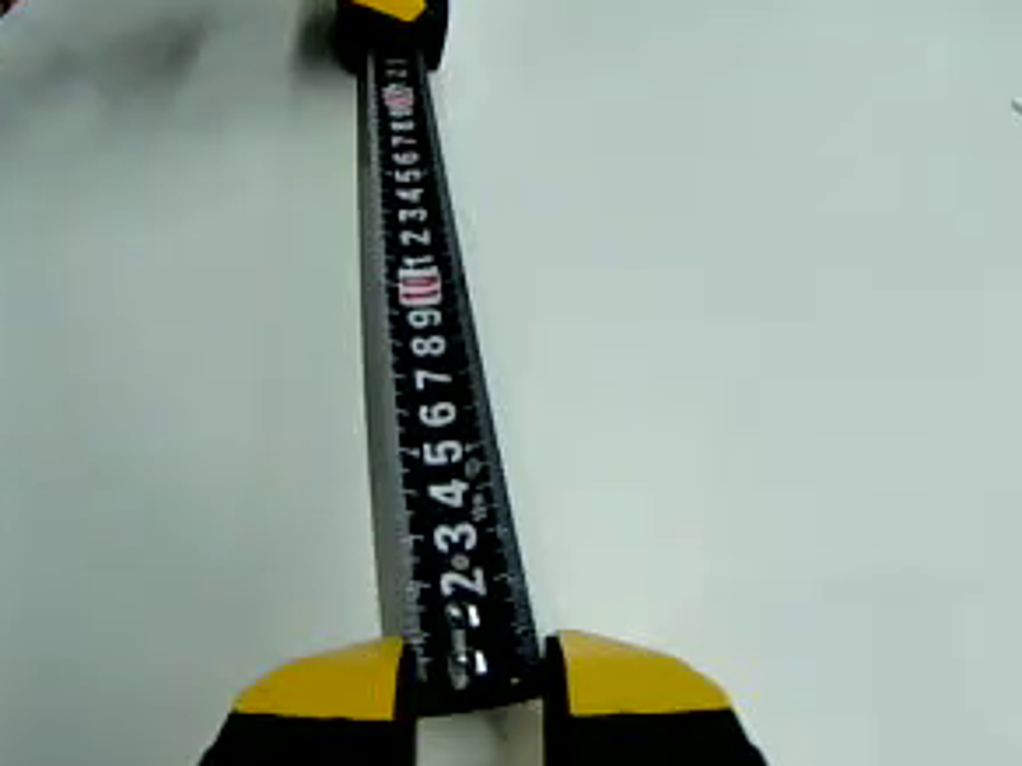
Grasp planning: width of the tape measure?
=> Close to 0.024 m.
